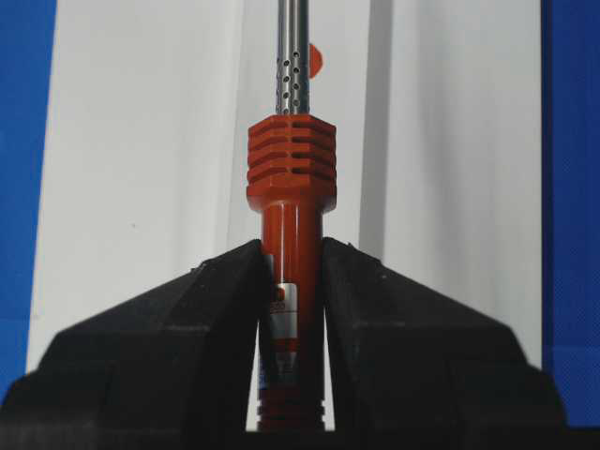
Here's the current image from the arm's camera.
Q: is the spot at pixel column 103, row 345 further away than 0.038 meters from cam
True or false?
A: True.
Q: Give me the depth of the soldering iron at column 292, row 178.
A: 0.151 meters.
Q: Compared with the spot at pixel column 474, row 432, is the spot at pixel column 555, row 341 closer to the camera? True or false?
A: False.
